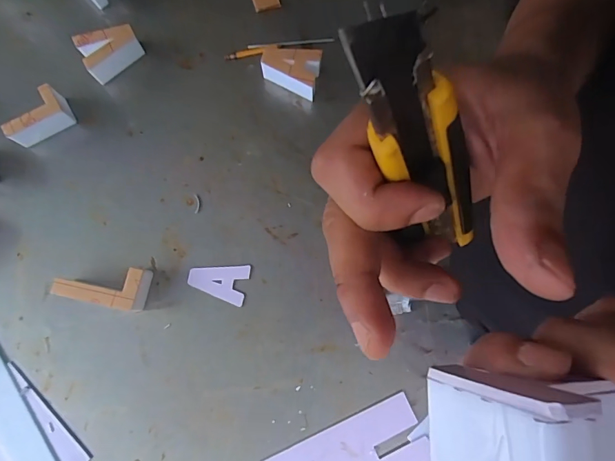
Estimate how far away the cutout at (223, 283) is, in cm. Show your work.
Endpoints: (187, 279), (249, 278)
Physical size ≈ 8.7 cm
Size in the image = sqrt((249 - 187)^2 + (279 - 278)^2) = 62 px
Focal length ≈ 410 px
Depth = focal length * physical size / size in the image = 410 * 8.7 / 62 = 57.5 cm
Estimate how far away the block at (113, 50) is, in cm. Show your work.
Endpoints: (83, 64), (135, 35)
Physical size ≈ 8.9 cm
Size in the image = sqrt((135 - 83)^2 + (64 - 35)^2) = 60 px
Depth = focal length * physical size / size in the image = 410 * 8.9 / 60 = 60.8 cm
